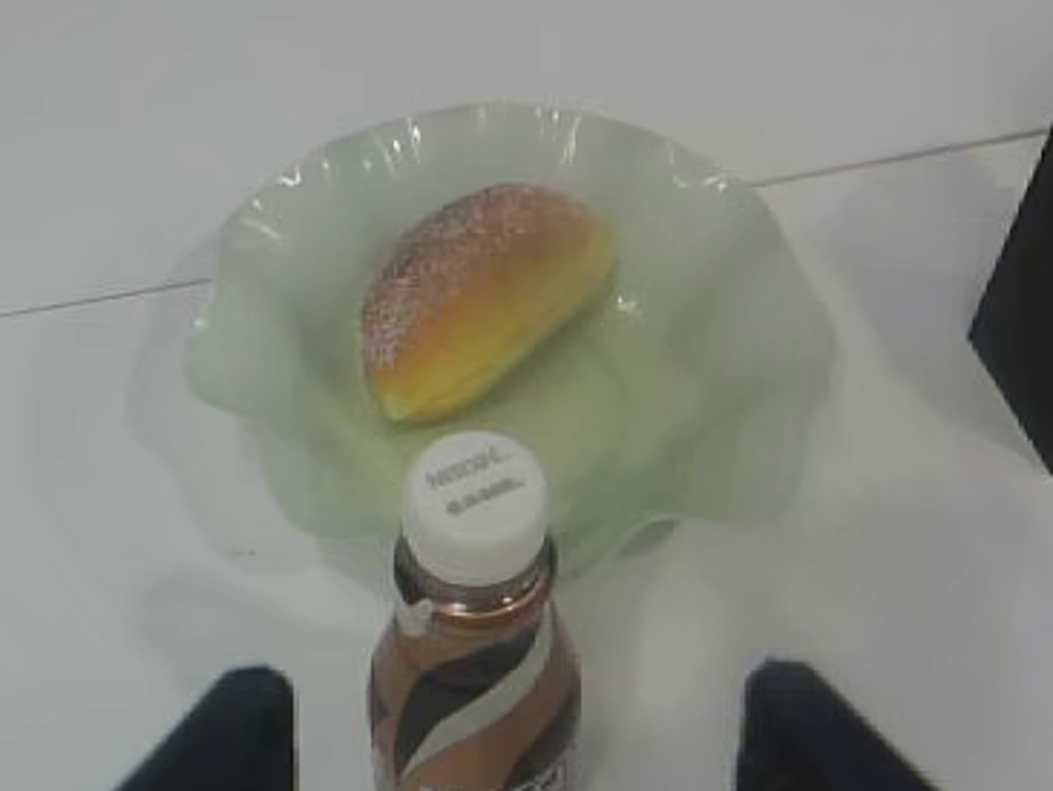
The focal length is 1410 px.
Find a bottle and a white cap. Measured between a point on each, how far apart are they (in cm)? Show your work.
Bottle: pixel (473, 683), depth ≈ 33.4 cm
White cap: pixel (473, 524), depth ≈ 29.8 cm
Offset across the image ≈ 4.1 cm
Depth offset = 33.4 − 29.8 = 3.6 cm
Distance = √(offset across the image² + depth offset²) = √(4.1² + 3.6²) = 5.5 cm
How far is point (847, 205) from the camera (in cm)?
60.1
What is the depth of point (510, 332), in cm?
49.2
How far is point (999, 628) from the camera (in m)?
0.47
